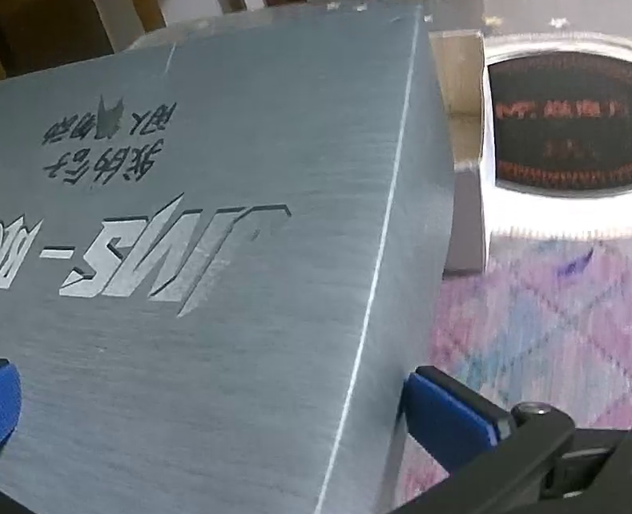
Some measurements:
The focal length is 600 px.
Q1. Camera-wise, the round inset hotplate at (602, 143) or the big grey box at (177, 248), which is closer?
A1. big grey box

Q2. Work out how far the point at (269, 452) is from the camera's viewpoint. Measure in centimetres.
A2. 11

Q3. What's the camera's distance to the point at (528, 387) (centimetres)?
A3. 25

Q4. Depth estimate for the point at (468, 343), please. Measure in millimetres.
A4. 281

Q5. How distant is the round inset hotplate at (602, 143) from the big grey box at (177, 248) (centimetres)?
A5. 35

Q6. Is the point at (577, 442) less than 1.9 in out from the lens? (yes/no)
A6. No.

